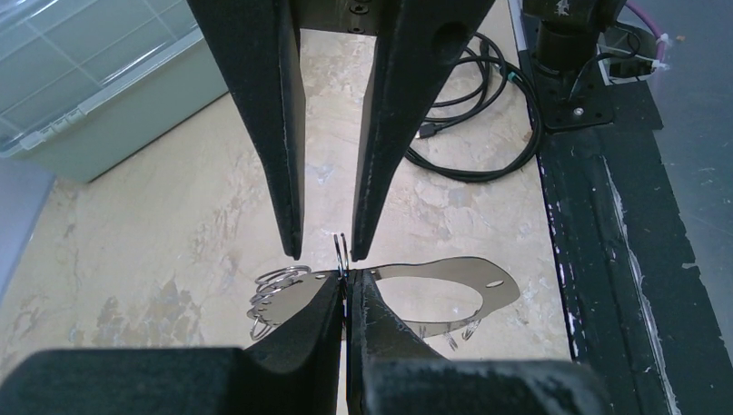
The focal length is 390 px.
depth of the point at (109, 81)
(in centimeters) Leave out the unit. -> 48.7
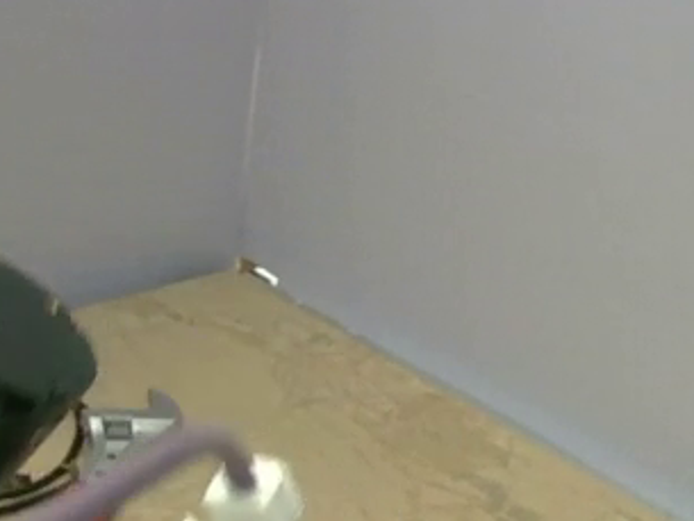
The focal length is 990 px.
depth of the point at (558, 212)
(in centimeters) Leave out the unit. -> 77.2
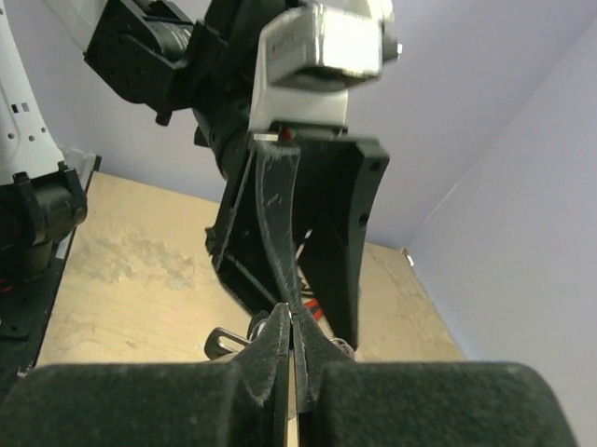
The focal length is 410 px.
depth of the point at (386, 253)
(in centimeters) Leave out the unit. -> 97.0
